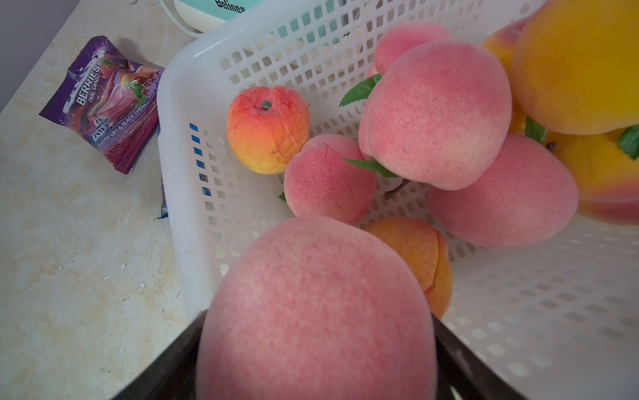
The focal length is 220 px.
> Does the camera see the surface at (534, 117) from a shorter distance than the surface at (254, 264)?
No.
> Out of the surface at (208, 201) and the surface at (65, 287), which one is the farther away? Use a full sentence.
Given the surface at (208, 201) and the surface at (65, 287), the farther one from the lens is the surface at (65, 287).
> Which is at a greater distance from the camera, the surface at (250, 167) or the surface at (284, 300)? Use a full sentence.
Of the two, the surface at (250, 167) and the surface at (284, 300), the farther is the surface at (250, 167).
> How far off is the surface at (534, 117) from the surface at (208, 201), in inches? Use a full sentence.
A straight line from the surface at (208, 201) to the surface at (534, 117) would be 8.2 in long.
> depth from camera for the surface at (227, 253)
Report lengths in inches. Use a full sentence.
The distance from the camera to the surface at (227, 253) comes out to 5.8 in.
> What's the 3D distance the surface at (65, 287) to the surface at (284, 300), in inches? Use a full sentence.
The real-world distance between the surface at (65, 287) and the surface at (284, 300) is approximately 13.9 in.
